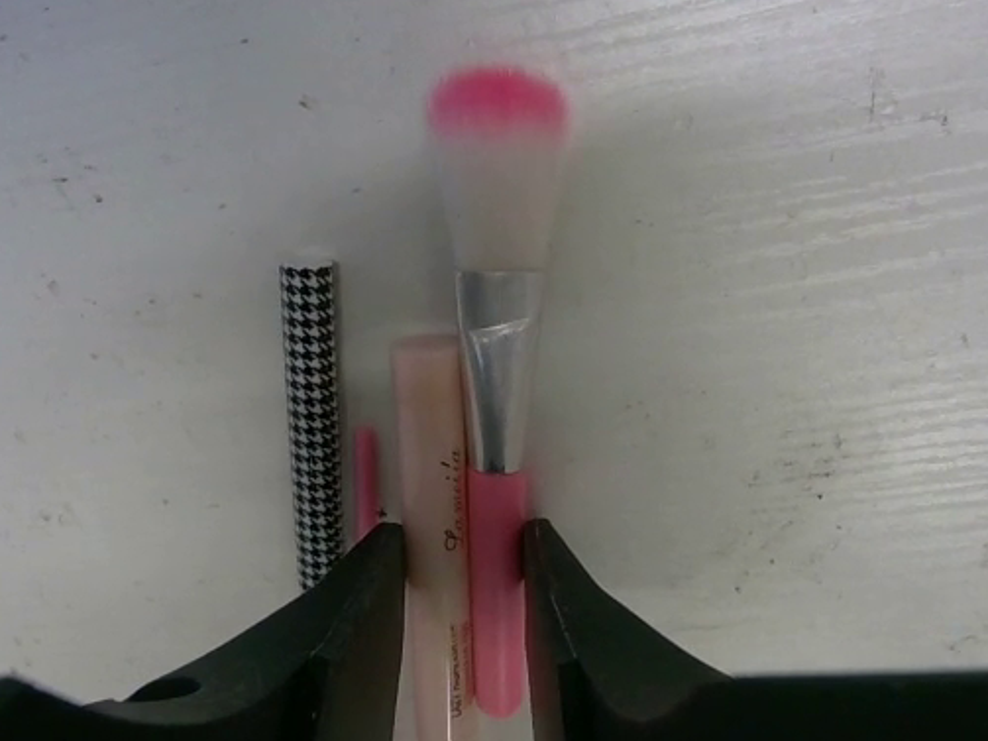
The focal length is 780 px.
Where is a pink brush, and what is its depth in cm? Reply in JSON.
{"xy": [495, 116], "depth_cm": 12.3}
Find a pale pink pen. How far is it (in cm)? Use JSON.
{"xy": [425, 380], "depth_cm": 13.8}
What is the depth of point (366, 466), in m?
0.150
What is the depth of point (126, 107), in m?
0.135
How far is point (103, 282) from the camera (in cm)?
14.9
